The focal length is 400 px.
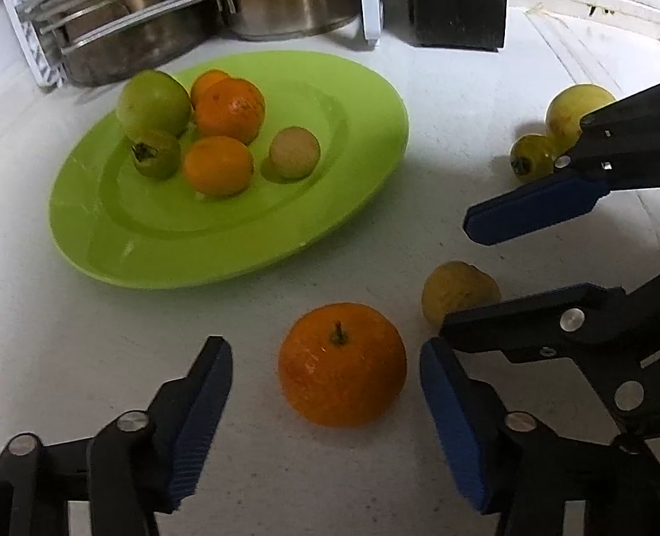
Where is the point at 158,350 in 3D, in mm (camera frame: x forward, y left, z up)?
(157, 72, -36)

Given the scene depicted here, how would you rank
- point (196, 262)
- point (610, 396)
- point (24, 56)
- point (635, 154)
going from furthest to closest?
point (24, 56) → point (196, 262) → point (635, 154) → point (610, 396)

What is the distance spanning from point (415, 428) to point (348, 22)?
15.42 inches

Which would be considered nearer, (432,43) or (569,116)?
(569,116)

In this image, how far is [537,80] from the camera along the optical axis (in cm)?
26.8

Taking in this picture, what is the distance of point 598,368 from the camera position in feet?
0.259

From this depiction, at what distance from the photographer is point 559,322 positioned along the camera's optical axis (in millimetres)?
94

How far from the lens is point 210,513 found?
0.115m

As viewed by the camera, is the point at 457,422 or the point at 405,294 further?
the point at 405,294

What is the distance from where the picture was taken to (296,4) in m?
0.320

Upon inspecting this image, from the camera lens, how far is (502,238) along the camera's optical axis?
0.498 ft

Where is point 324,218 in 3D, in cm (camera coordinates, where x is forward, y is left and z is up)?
(17.0, 0.2, 2.1)

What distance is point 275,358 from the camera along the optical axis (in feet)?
0.496

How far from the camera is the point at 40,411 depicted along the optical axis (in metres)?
0.139

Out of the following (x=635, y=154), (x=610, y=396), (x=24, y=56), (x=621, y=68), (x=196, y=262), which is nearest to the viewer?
(x=610, y=396)

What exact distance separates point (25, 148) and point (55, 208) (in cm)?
18.9

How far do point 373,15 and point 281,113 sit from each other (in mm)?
126

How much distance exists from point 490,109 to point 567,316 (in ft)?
0.655

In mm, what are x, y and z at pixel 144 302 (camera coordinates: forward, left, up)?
(173, 87, -17)

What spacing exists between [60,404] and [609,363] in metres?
0.201

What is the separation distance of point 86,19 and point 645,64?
584 millimetres

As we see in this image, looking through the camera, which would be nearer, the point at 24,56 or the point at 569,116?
the point at 569,116

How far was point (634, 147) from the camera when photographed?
0.102 metres
